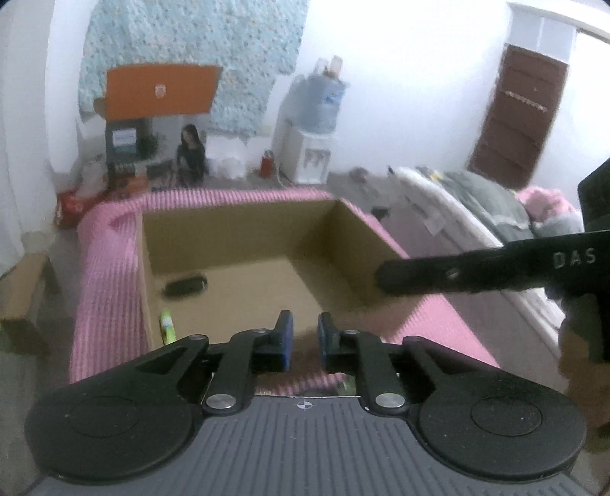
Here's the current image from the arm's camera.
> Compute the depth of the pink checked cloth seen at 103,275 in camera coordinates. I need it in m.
0.348 meters
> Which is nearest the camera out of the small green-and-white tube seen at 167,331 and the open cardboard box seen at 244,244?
the small green-and-white tube
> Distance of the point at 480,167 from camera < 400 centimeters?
yes
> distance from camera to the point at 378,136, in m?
2.105 meters
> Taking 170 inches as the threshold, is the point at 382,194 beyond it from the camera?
no
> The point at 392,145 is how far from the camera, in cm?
221.9 centimeters
